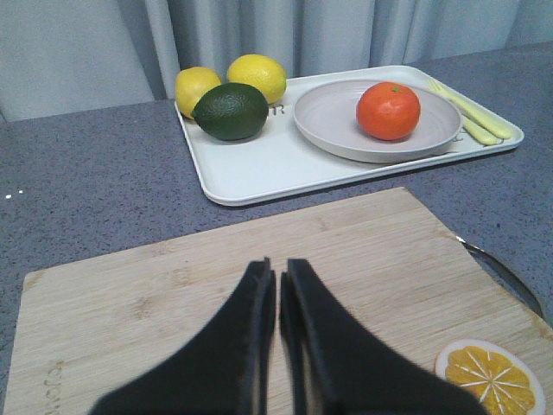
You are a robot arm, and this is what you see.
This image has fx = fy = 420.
From which side should air be blown at the orange at pixel [389, 107] to move it toward the photo's middle, right or left?
Right.
Turn this picture through a half turn: is the cutting board at pixel [104, 317] then on the left or right of it?
Right.
